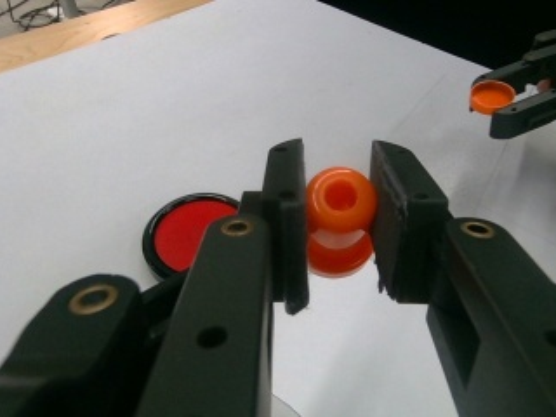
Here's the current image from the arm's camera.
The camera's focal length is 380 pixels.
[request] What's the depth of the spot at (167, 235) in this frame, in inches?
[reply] 8.9
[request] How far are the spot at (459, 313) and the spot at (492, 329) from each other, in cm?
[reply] 1.8
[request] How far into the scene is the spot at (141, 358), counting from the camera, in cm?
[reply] 6.3
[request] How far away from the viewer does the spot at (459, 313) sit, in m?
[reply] 0.071
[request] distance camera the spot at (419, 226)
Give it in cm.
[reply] 7.8
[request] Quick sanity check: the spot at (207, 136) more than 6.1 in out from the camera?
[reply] Yes
